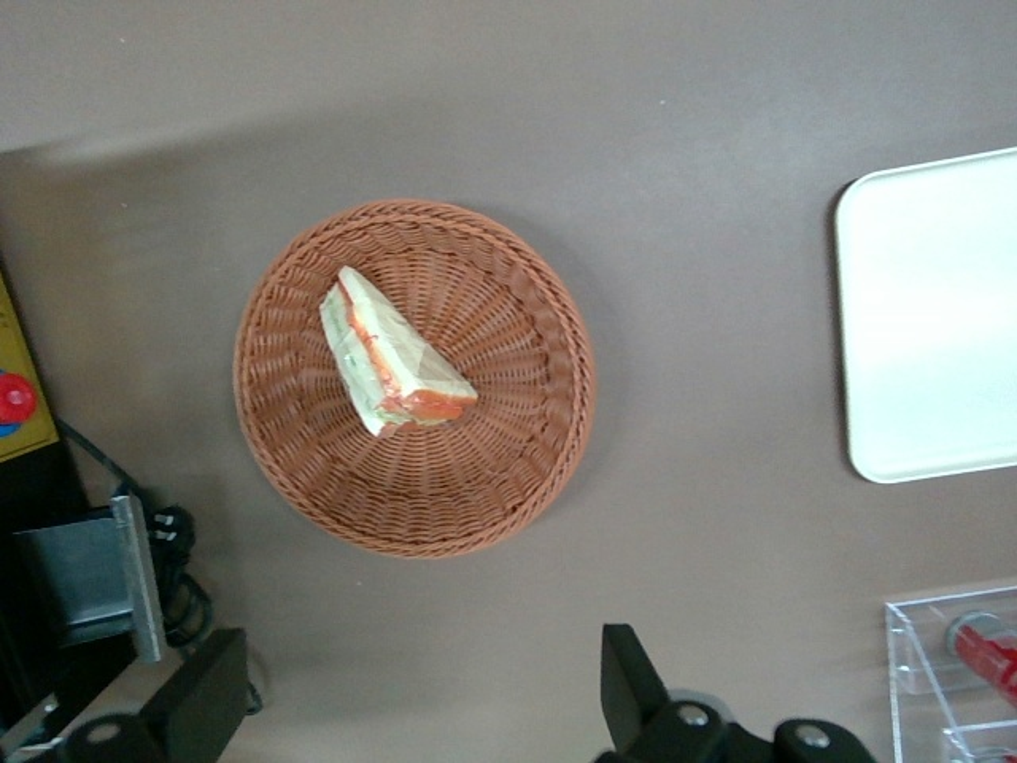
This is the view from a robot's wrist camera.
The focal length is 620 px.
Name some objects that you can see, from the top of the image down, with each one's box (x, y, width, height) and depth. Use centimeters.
- white tray: [836, 148, 181, 335], 50.6 cm
- brown wicker basket: [234, 200, 360, 358], 51.7 cm
- sandwich: [319, 267, 158, 169], 42.4 cm
- red emergency stop button: [0, 372, 38, 52], 51.0 cm
- clear acrylic box: [885, 585, 132, 178], 59.3 cm

